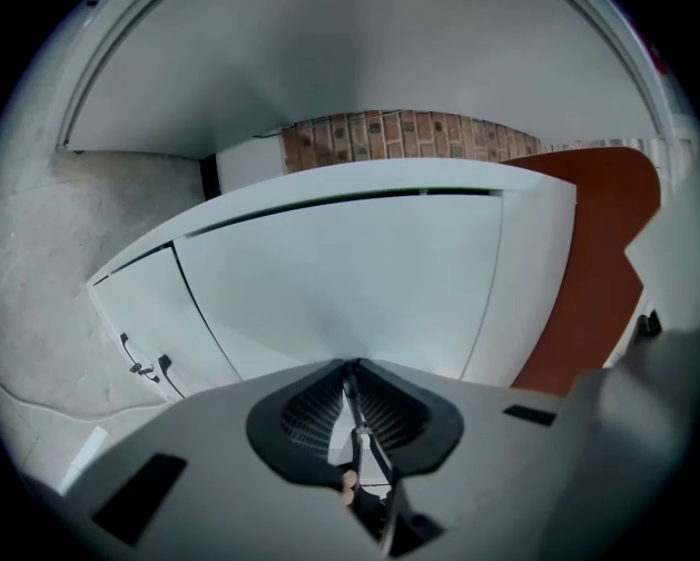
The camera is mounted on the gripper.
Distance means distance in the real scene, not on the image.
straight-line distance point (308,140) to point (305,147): 27 mm.
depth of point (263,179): 516 mm.
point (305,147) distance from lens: 493 mm.
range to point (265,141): 461 mm.
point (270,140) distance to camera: 461 mm.
